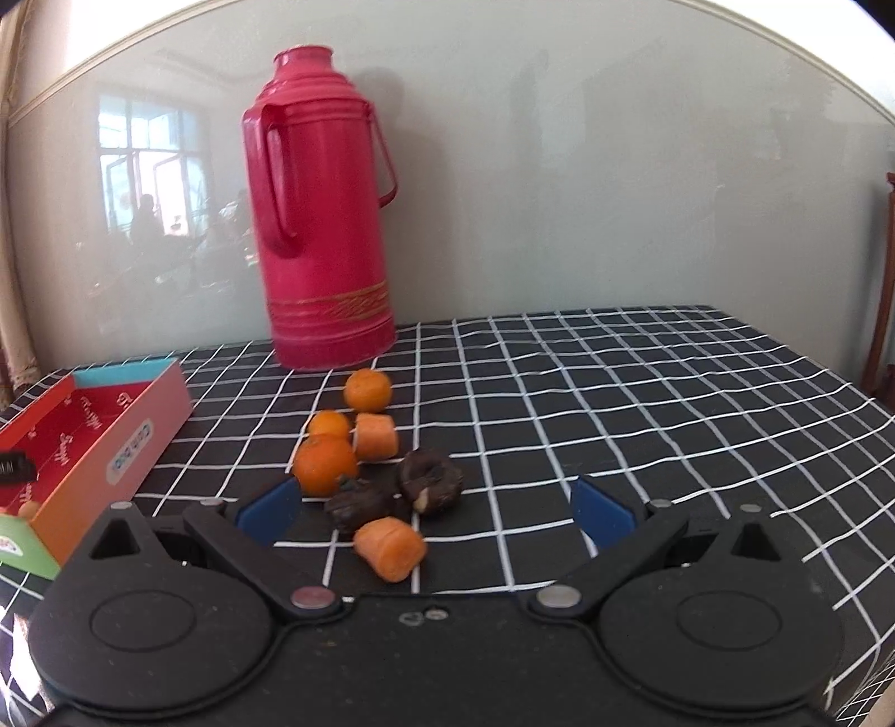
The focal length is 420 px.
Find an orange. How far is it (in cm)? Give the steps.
Position in the image: (368, 390)
Endpoints: (343, 391), (391, 391)
Apparent size = 391 - 343 = 48 px
True size ≈ 3.9 cm
Depth = focal length × true size / apparent size = 420 × 3.9 / 48 = 34.1 cm
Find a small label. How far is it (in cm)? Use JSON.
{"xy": [138, 440], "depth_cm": 26.3}
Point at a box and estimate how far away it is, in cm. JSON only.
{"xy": [100, 450], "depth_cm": 21.3}
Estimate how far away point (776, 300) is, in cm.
57.7
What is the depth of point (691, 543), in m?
0.073
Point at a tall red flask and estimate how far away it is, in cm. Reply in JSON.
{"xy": [309, 130], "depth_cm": 33.2}
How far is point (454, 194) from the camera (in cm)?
50.4
